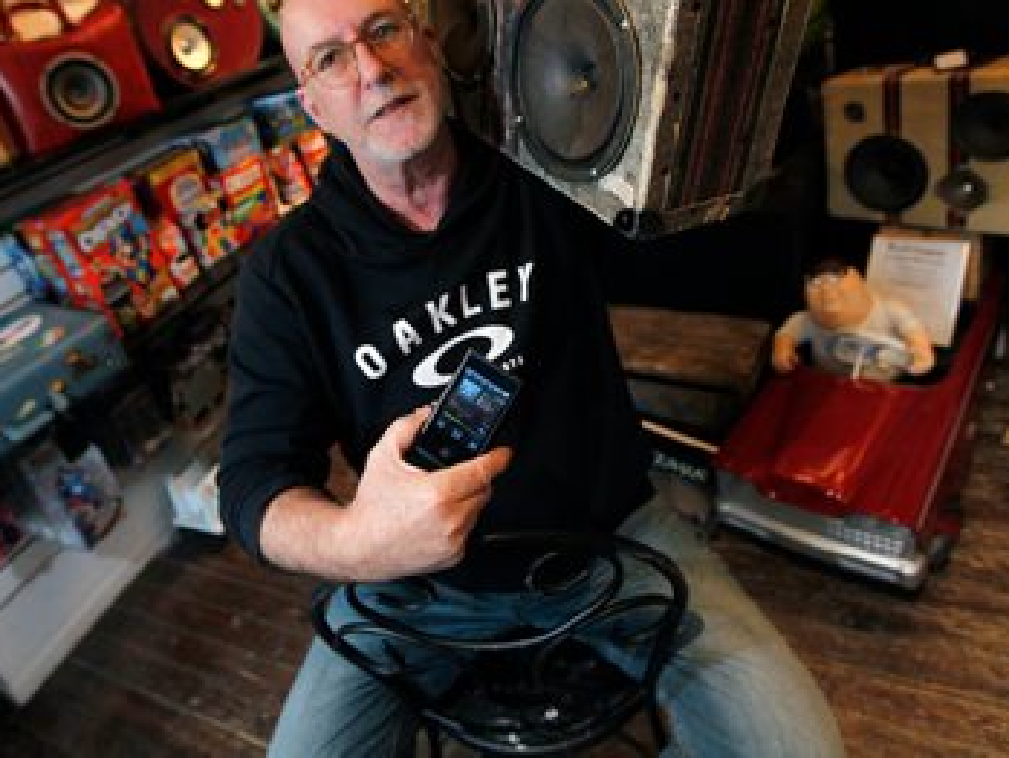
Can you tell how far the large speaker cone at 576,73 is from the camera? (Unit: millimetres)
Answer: Looks like 801 mm.
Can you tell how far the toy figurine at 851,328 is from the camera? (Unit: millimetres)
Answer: Looks like 1587 mm.
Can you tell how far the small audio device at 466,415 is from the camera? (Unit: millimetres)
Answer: Looks like 714 mm.
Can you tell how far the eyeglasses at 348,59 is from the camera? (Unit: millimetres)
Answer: Looks like 961 mm.
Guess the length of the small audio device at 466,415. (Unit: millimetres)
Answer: I'd guess 105 mm.
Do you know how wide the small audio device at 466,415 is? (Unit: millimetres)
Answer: I'd say 56 mm.
